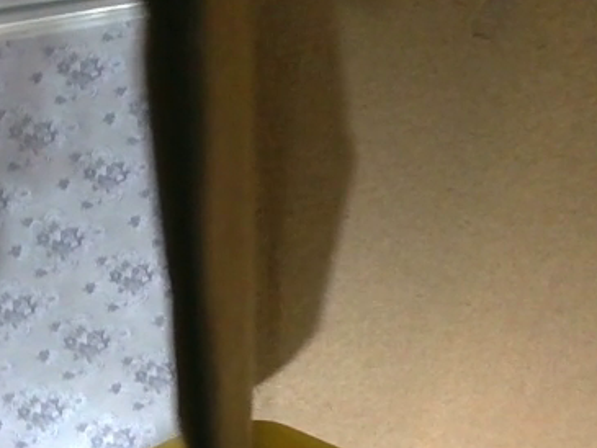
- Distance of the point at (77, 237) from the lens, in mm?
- 673 mm, roughly.
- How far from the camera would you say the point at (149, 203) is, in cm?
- 70.5 cm, roughly.
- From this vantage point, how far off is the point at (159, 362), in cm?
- Maybe 71.4 cm.
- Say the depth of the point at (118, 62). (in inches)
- I'd say 26.9 in.
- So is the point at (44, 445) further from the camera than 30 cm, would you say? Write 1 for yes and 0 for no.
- 1
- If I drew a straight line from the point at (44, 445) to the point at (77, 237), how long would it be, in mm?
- The distance is about 227 mm.
